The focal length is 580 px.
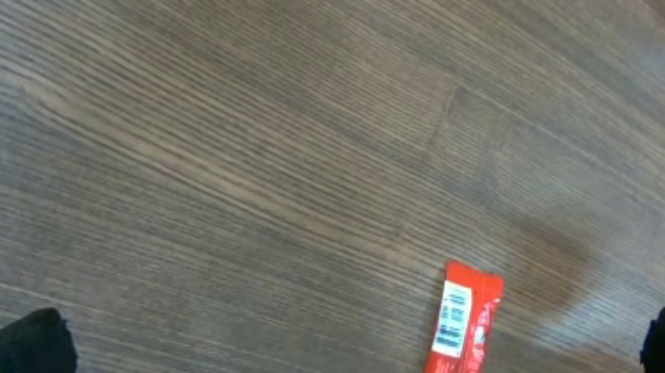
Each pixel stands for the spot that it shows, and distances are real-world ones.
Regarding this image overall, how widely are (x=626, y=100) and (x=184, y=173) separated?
0.260m

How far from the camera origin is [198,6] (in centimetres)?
23.1

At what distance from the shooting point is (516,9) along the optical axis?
0.298 meters

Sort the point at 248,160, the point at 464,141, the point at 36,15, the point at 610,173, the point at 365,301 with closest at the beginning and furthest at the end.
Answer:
1. the point at 36,15
2. the point at 248,160
3. the point at 365,301
4. the point at 464,141
5. the point at 610,173

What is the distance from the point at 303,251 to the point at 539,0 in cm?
18.9

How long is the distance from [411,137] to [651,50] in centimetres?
18.6

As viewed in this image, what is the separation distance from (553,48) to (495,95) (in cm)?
5.1

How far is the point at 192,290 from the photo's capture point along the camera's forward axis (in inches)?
9.19

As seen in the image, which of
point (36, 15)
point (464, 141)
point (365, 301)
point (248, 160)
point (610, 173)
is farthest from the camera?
point (610, 173)

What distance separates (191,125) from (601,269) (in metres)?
0.241

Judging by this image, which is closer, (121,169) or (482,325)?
(121,169)

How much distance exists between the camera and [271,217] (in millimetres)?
245

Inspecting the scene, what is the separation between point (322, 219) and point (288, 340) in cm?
5.2

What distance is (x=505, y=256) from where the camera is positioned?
0.973 ft

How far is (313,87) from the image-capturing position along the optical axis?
25.2 centimetres

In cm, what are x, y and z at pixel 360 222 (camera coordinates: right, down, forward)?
(1.3, 1.6, 26.2)

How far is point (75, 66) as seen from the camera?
0.214m

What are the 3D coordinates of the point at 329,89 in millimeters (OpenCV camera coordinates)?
(-1, -43, 255)

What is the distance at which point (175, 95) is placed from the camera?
0.749ft

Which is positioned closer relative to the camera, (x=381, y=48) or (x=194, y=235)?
(x=194, y=235)

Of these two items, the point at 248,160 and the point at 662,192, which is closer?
the point at 248,160

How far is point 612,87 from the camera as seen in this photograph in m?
0.328

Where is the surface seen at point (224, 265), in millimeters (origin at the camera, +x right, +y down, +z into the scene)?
(-43, 31, 238)
